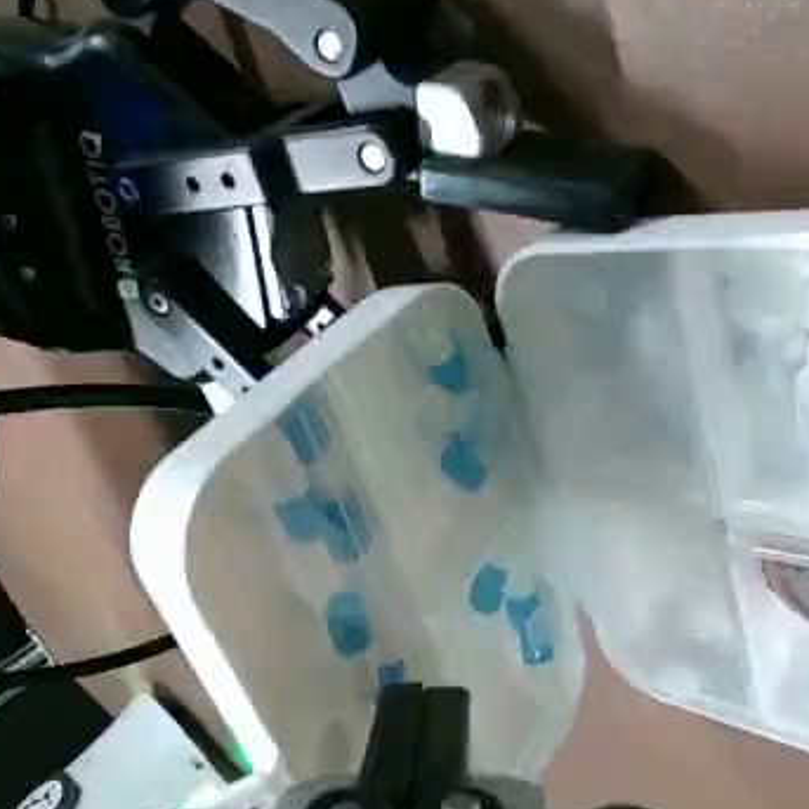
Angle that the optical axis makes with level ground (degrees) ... 30
